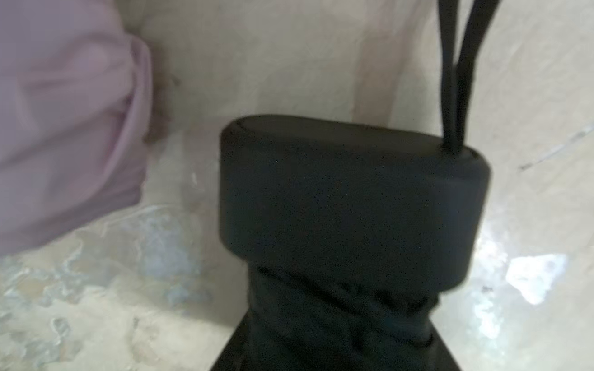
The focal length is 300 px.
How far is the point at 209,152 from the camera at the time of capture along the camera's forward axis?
81 mm

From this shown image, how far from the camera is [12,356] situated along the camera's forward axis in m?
0.124

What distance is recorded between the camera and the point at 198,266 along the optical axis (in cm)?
9.7

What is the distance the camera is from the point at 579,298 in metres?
0.085

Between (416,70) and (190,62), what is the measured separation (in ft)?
0.173

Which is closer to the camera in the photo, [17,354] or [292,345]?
[292,345]

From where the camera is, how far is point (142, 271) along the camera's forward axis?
0.101 meters

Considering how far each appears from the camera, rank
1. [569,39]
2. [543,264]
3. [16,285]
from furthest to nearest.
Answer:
[16,285], [543,264], [569,39]

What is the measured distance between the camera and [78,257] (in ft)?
0.336

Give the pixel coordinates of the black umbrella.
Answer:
[351,203]

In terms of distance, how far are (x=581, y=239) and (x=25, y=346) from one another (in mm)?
178

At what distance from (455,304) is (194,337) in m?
0.082

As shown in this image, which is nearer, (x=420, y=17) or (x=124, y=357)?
(x=420, y=17)

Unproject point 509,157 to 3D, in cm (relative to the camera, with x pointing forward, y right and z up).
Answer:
(7.1, 5.4, 0.7)

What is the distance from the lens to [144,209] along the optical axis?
0.303 ft

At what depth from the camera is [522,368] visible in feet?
0.320

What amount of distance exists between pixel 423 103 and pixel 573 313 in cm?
7.9

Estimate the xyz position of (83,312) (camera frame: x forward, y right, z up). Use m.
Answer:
(0.112, -0.067, -0.037)
